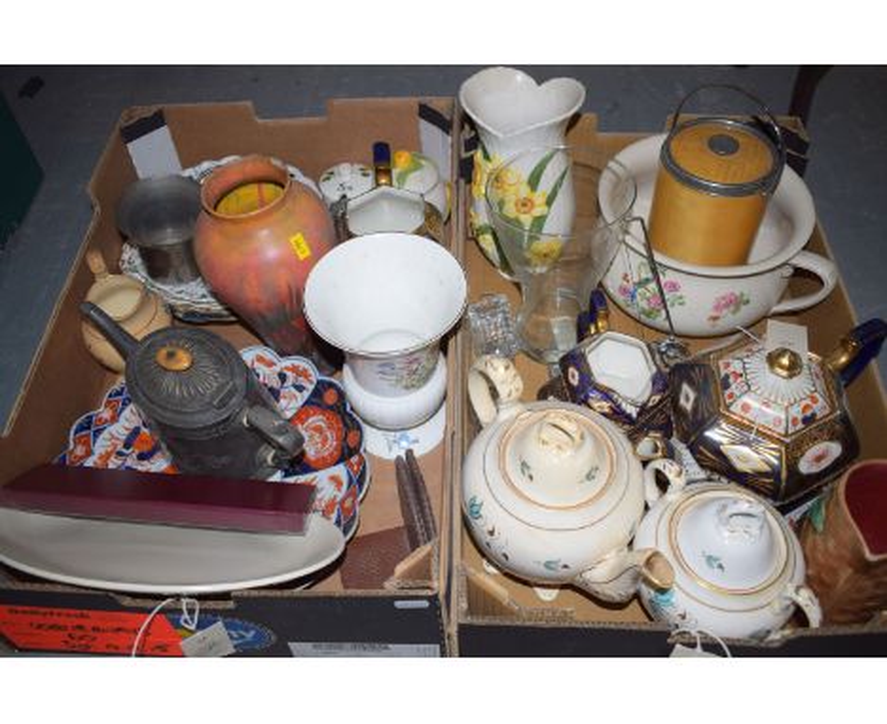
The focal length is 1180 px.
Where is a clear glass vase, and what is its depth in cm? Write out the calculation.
Pixel: (556, 235)
Edge pixels: (546, 362), (563, 146)
Apparent size = √((563 − 546)² + (362 − 146)²) = 217 px
Physical size ≈ 23.5 cm
Distance from the camera = focal length × physical size ÷ apparent size = 1180 × 23.5 ÷ 217 = 127.8 cm
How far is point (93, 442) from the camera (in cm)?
125.1
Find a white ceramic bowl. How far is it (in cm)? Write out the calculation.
Pixel: (715, 285)
Edge pixels: (616, 253), (836, 271)
Apparent size = √((836 − 616)² + (271 − 253)²) = 221 px
Physical size ≈ 23.4 cm
Distance from the camera = focal length × physical size ÷ apparent size = 1180 × 23.4 ÷ 221 = 124.9 cm
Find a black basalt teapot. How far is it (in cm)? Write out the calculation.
Pixel: (201, 400)
Edge pixels: (82, 304), (283, 465)
Apparent size = √((283 − 82)² + (465 − 304)²) = 258 px
Physical size ≈ 24.3 cm
Distance from the camera = focal length × physical size ÷ apparent size = 1180 × 24.3 ÷ 258 = 111.1 cm
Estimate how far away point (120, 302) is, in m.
1.319
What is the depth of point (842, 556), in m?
1.062
